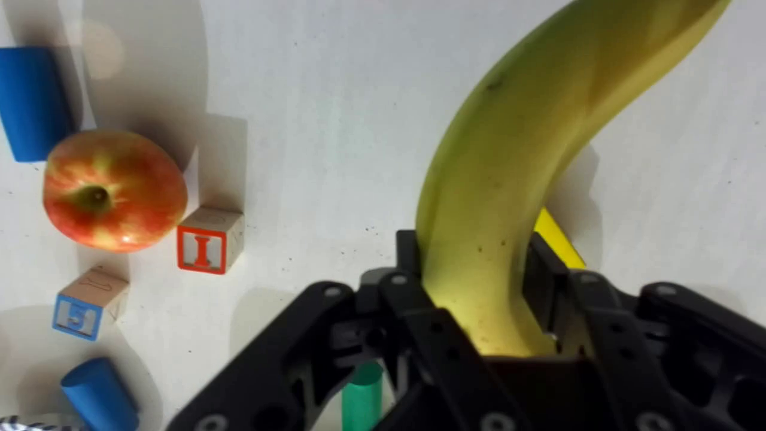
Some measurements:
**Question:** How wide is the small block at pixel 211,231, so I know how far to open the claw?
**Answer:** 41 mm

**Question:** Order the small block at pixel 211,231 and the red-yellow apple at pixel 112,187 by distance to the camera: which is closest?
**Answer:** the red-yellow apple

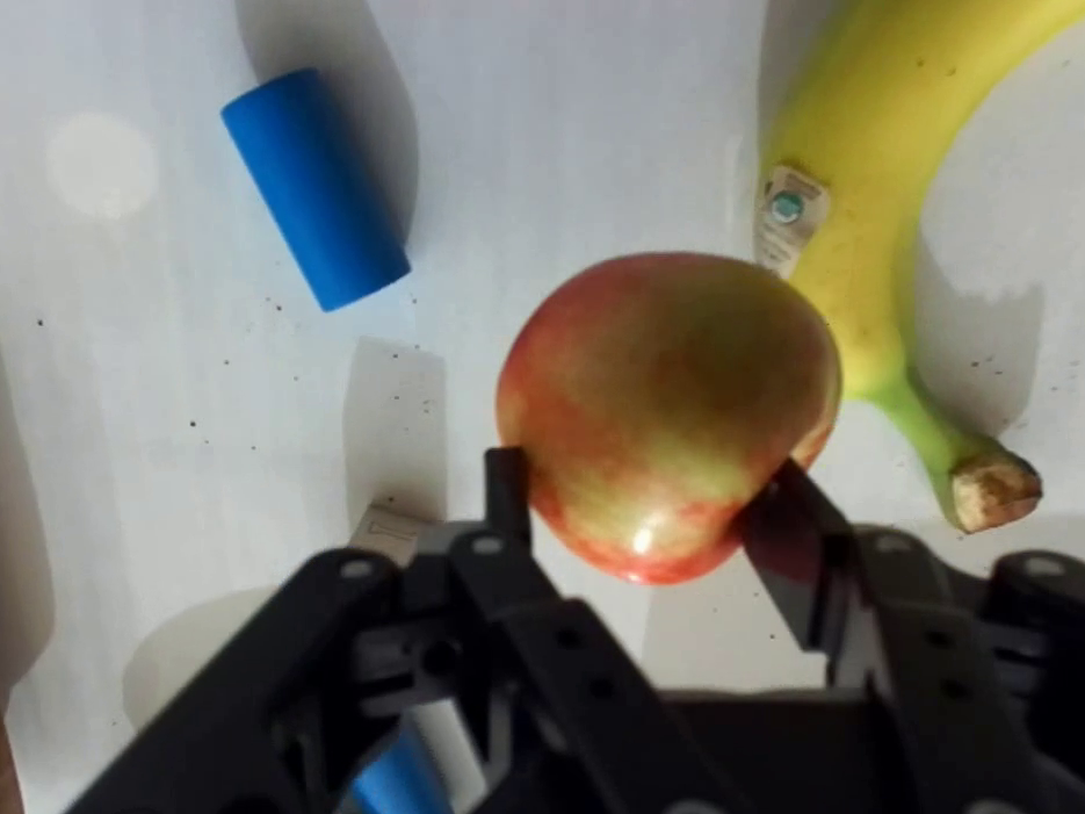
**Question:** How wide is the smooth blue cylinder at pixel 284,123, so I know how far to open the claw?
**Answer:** 29 mm

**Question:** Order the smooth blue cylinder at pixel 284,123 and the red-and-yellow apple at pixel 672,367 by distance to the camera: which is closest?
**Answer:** the red-and-yellow apple

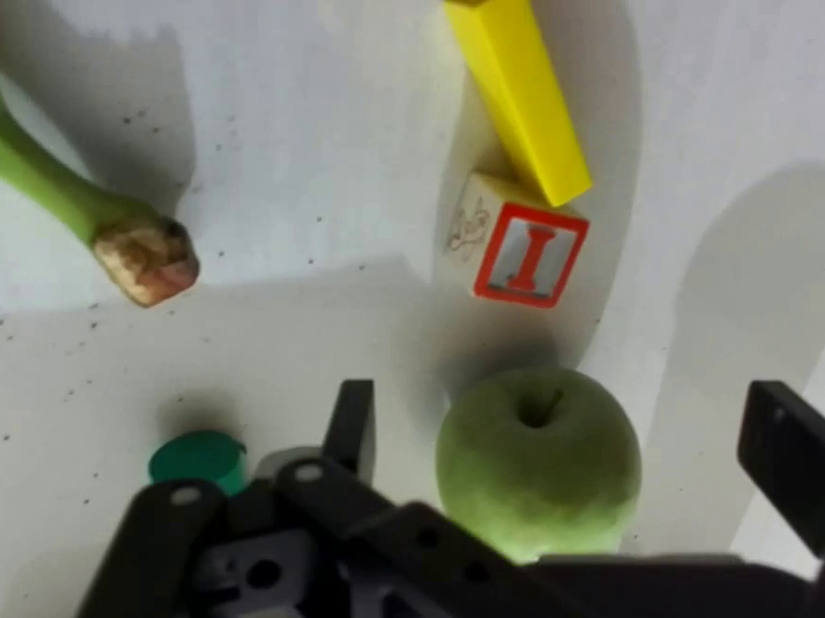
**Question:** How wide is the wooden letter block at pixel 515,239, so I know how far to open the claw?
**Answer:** 41 mm

